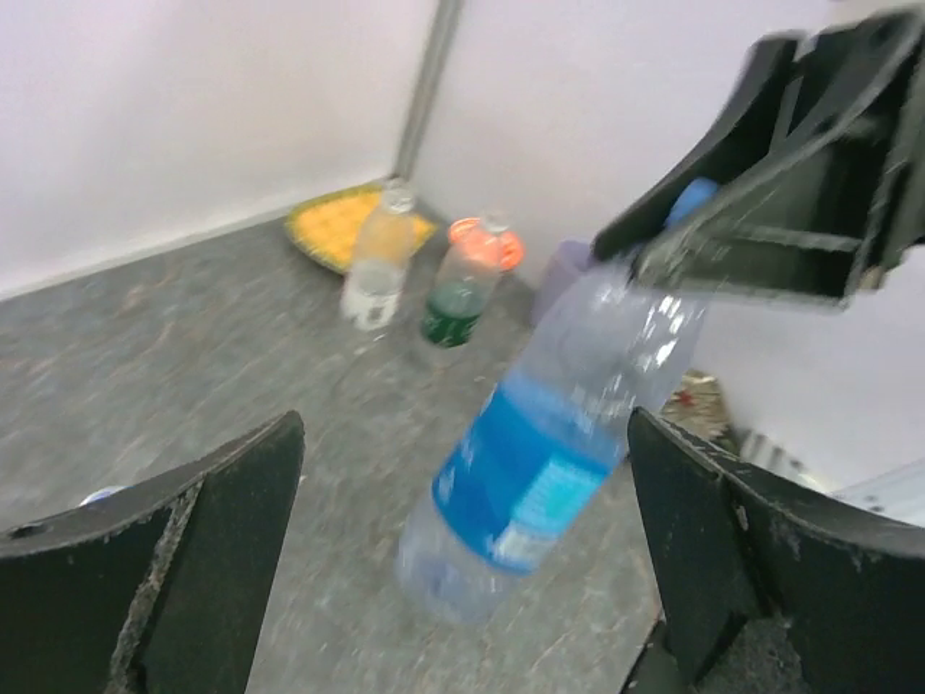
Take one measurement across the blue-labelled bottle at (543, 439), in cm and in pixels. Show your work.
Physical size ~ 6.0 cm
Endpoints: (488, 397), (601, 483)
Size in the image = sqrt((601 - 488)**2 + (483 - 397)**2) = 142 px
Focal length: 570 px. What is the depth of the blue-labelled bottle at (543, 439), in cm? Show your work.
Depth = focal length * physical size / size in the image = 570 * 6.0 / 142 = 24.1 cm
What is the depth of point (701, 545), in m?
0.10
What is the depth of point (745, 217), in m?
0.21
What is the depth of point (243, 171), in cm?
76.0
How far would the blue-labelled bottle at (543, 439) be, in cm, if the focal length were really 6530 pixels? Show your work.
Depth = focal length * physical size / size in the image = 6530 * 6.0 / 142 = 275.9 cm
